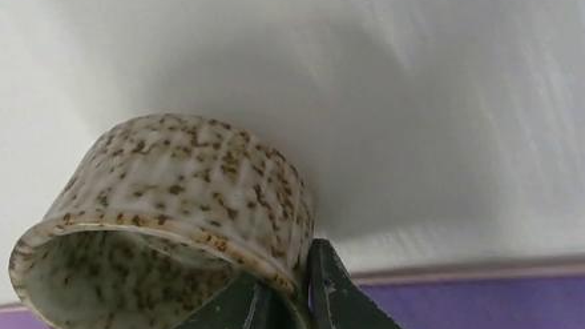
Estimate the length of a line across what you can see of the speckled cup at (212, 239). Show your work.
Physical size ~ 5.7 cm
Edges: (43, 220), (306, 251)
Size in pixels = sqrt((306 - 43)**2 + (251 - 220)**2) = 265 px
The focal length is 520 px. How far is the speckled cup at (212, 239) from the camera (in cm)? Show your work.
Depth = focal length * physical size / size in pixels = 520 * 5.7 / 265 = 11.2 cm
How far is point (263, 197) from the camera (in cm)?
12.0
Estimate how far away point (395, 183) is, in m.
0.131
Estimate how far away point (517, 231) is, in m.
0.123
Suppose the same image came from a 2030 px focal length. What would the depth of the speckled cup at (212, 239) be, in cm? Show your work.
Depth = focal length * physical size / size in pixels = 2030 * 5.7 / 265 = 43.7 cm
